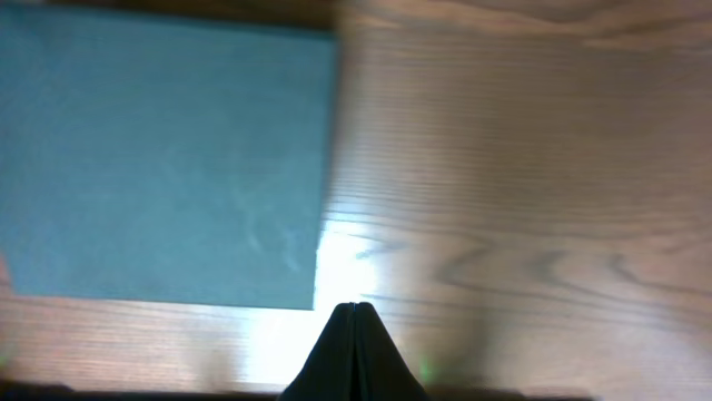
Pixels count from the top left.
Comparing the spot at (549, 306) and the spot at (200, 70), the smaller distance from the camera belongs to the spot at (200, 70).
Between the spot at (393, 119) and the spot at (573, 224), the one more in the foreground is the spot at (393, 119).
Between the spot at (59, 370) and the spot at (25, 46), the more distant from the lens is the spot at (59, 370).
